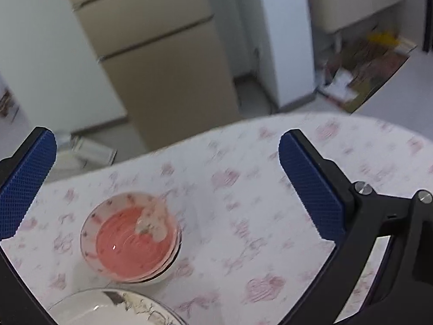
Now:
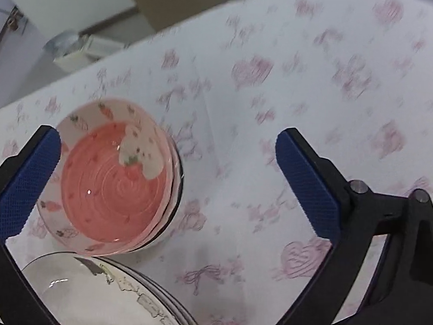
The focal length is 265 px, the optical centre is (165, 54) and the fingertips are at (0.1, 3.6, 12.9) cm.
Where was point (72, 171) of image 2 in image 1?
[103, 236]
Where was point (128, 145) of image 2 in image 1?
[142, 222]
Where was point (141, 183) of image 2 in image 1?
[151, 245]
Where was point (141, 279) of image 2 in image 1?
[153, 301]
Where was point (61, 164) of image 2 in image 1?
[96, 231]
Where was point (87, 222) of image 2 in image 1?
[114, 267]
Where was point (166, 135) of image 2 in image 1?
[170, 215]
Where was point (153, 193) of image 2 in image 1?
[160, 250]
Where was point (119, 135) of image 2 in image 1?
[137, 215]
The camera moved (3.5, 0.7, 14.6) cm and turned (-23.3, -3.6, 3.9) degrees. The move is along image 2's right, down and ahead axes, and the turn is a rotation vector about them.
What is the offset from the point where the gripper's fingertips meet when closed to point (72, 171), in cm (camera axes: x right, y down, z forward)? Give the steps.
Same point in image 1: (103, 236)
Lens distortion: large, but it has little effect on this depth
Corrected for the turn = (103, 236) rotated by (23.3, 3.6, -3.9) degrees = (136, 108)
Parallax in x = 136 - 72 = 64 px
Pixels from centre = 136 - 165 = -29 px
Depth = (focal length * move right - pixels from centre * move ahead) / parallax = (265 * 3.5 - (-29) * 14.6) / 64 = (927.5 - (-423.4)) / 64 = 1350.9 / 64 = 21.1 cm
Right of the camera ~ -8.4 cm
Down from the camera ~ 10.6 cm
From the fingertips = (right, down, depth) - fingertips = (-8.4, 10.6, 21.1) - (0.1, 3.6, 12.9) = (-8.5, 7.0, 8.2) cm
Would the fingertips close on that exact spot? no
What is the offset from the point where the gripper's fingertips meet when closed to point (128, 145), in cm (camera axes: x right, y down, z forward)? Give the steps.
Same point in image 1: (142, 222)
Lens distortion: too large to triangulate
Depth by eye ~ 22.9 cm
Right of the camera ~ -3.4 cm
Down from the camera ~ 8.3 cm
From the fingertips = (right, down, depth) - fingertips = (-3.4, 8.3, 22.9) - (0.1, 3.6, 12.9) = (-3.5, 4.7, 10.0) cm
Would the fingertips close on that exact spot? no
